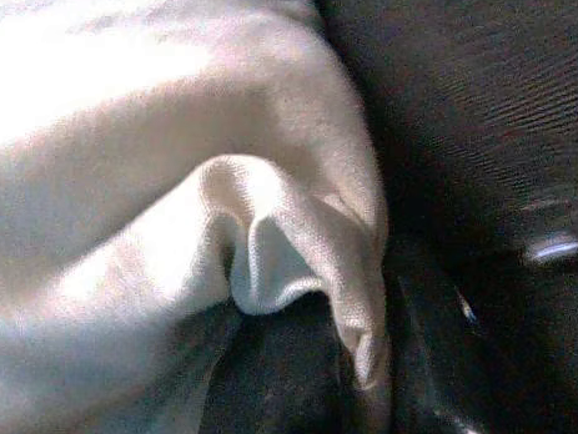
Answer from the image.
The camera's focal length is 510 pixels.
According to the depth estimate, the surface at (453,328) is 63 millimeters from the camera.
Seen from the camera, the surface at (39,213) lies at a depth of 69 millimeters.
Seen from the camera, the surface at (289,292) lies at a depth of 66 millimeters.
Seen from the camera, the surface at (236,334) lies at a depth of 66 millimeters.
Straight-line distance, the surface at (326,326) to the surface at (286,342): 6 millimeters.
